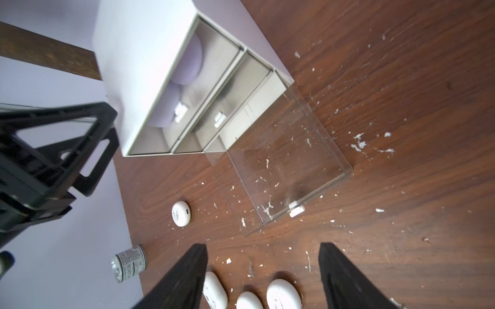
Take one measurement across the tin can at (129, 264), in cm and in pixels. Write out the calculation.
Actual span: about 6.9 cm
Edge pixels: (124, 251), (134, 275)
Span in the image = sqrt((134 - 124)^2 + (275 - 251)^2) = 26 px
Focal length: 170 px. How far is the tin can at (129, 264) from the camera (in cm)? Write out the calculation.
Depth = focal length * actual span / span in the image = 170 * 6.9 / 26 = 45.1 cm
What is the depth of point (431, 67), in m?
0.153
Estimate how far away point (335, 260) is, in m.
0.079
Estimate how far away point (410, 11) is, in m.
0.160
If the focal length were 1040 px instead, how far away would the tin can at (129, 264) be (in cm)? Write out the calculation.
Depth = focal length * actual span / span in the image = 1040 * 6.9 / 26 = 276.0 cm
